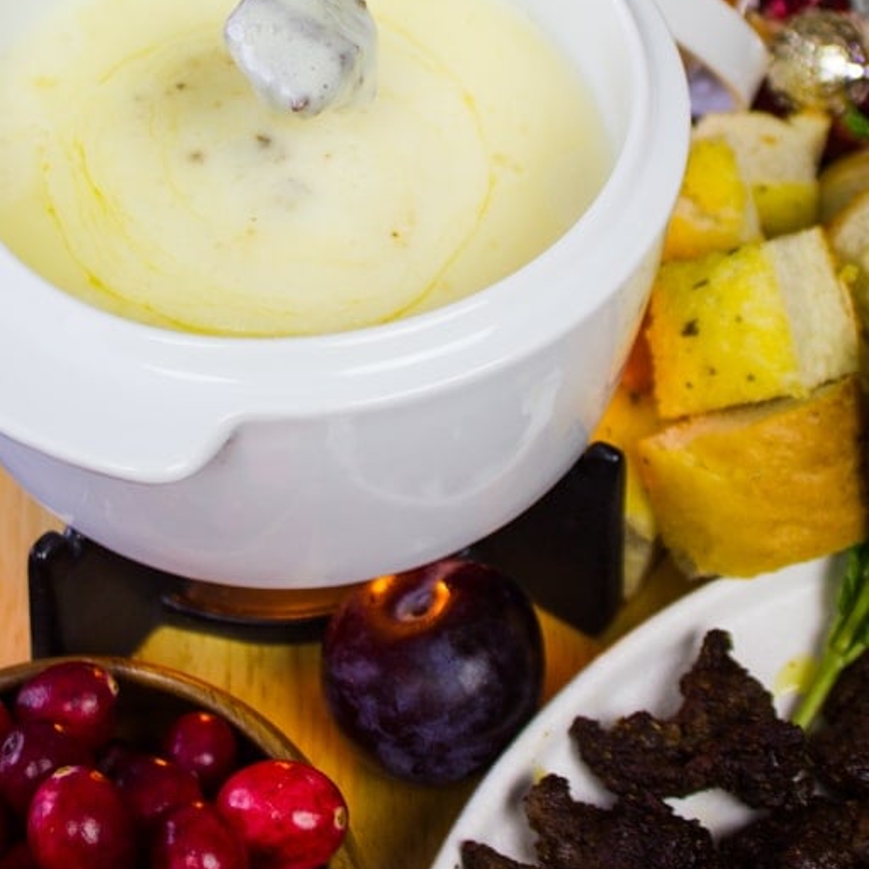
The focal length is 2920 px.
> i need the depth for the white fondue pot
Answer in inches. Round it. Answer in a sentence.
The white fondue pot is at a depth of 20 inches.
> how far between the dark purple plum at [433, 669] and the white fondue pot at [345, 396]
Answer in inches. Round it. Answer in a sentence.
The vector from the dark purple plum at [433, 669] to the white fondue pot at [345, 396] has a length of 5 inches.
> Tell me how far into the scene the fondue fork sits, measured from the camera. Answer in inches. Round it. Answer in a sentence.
The range from the camera to the fondue fork is 22 inches.
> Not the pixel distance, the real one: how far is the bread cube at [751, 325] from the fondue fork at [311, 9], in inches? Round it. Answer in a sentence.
In the real scene, the bread cube at [751, 325] and the fondue fork at [311, 9] are separated by 5 inches, point to point.
